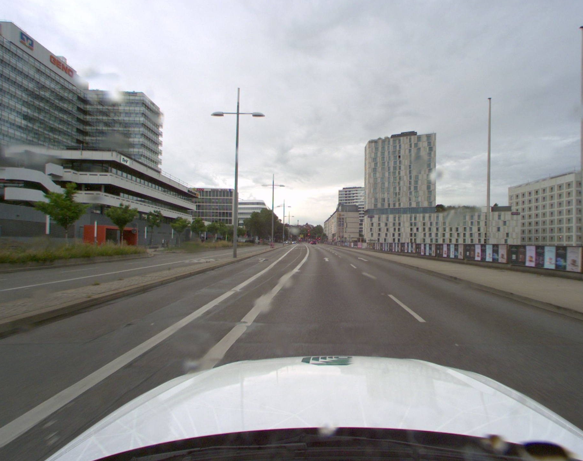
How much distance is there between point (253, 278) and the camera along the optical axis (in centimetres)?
1352

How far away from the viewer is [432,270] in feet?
47.6

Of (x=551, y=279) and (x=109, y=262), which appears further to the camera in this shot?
(x=109, y=262)

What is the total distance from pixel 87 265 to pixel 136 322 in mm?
22494

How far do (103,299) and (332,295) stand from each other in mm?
6049

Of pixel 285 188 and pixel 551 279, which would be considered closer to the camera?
pixel 551 279

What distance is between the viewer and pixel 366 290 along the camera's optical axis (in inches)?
381

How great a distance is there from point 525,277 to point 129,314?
13.0 metres

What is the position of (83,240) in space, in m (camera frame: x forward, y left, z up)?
(57.00, 34.84, -1.73)

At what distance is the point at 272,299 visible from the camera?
8.54 m

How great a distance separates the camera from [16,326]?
20.5 ft

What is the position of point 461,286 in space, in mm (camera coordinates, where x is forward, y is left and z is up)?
(10090, -5888, -1921)

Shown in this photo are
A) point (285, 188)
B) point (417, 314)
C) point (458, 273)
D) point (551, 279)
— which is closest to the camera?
point (417, 314)

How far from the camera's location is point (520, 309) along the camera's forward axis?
21.6ft

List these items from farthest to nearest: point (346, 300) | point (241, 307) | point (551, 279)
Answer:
1. point (551, 279)
2. point (346, 300)
3. point (241, 307)

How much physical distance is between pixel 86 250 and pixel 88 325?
2537 cm

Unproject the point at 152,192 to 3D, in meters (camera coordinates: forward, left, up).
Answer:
(78.09, 32.42, 8.68)

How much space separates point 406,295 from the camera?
344 inches

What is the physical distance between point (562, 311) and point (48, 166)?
2753 inches

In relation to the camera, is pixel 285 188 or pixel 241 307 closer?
pixel 241 307

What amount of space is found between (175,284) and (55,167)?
59.7 meters

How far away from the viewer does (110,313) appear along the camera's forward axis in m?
7.40

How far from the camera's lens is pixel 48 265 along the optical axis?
2265cm
